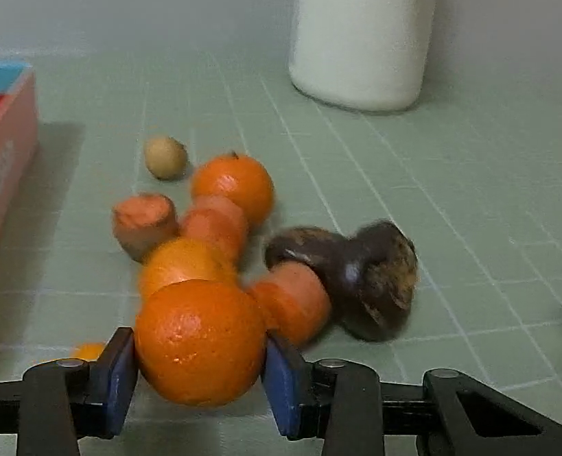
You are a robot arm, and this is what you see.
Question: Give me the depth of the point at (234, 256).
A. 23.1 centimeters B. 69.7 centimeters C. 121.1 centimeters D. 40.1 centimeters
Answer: A

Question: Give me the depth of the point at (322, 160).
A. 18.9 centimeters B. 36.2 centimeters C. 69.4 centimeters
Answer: B

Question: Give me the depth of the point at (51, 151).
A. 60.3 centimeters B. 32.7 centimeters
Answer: B

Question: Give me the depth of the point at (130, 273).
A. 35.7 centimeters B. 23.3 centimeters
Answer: B

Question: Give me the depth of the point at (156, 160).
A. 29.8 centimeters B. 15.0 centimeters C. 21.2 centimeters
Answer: A

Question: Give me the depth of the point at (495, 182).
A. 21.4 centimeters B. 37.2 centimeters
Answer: B

